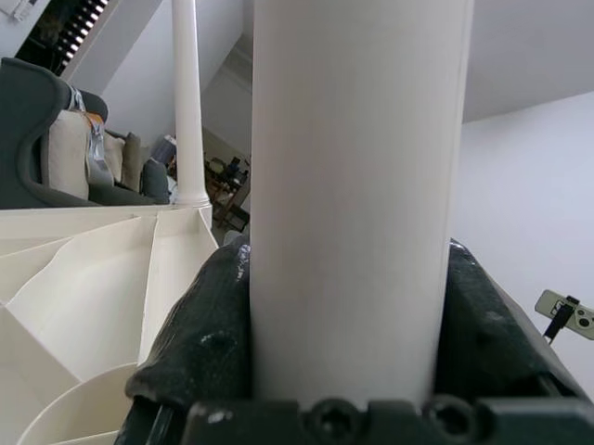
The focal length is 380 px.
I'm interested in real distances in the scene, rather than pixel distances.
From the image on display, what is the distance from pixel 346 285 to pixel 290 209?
0.014 m

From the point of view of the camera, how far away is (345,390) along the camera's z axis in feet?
0.200

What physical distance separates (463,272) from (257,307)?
3.7 cm

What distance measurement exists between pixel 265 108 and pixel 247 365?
0.043 m

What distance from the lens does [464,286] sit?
0.063 m

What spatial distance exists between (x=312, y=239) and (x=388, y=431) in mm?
29

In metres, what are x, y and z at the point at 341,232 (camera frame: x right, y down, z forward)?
(0.007, 0.002, 0.056)

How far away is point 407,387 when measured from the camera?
0.206 ft

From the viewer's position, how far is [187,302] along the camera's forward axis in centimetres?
6.4

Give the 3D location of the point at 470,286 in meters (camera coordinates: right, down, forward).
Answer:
(0.029, 0.012, 0.063)

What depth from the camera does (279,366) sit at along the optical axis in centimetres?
6.2

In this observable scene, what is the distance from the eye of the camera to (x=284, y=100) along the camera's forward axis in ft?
0.191

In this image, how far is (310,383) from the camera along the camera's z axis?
0.061 metres

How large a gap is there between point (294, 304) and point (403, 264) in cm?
1.8

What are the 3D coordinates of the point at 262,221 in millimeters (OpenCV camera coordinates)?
(-6, 1, 63)

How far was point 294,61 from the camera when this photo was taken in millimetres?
57

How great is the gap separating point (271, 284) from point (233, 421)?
0.021m

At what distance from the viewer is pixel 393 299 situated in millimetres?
58
